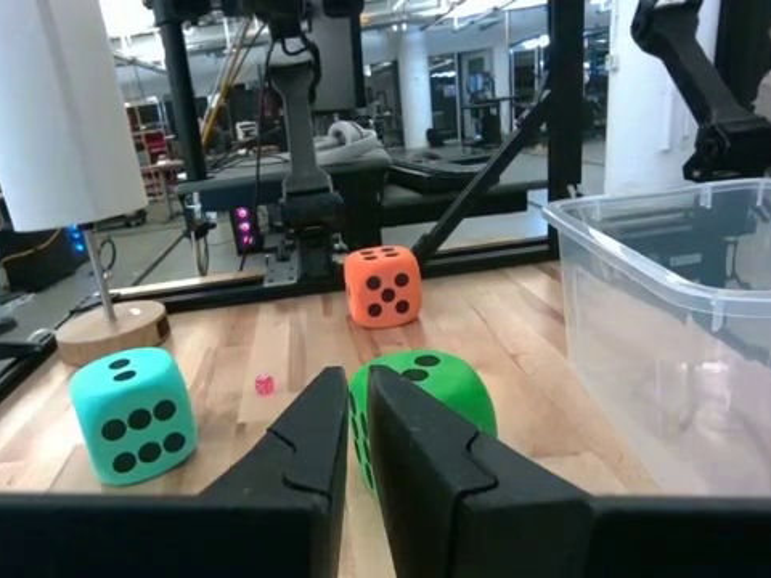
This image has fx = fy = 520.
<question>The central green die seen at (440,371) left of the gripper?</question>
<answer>Nope</answer>
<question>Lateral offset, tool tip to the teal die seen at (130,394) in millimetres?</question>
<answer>142 mm left</answer>
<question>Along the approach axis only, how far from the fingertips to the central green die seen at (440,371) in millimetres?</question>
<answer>202 mm</answer>
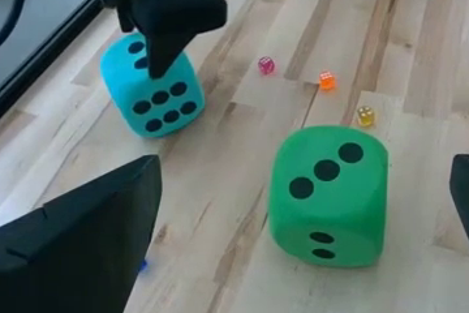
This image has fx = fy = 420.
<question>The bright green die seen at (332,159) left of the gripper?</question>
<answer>Nope</answer>
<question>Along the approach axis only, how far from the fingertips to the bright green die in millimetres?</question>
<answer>163 mm</answer>
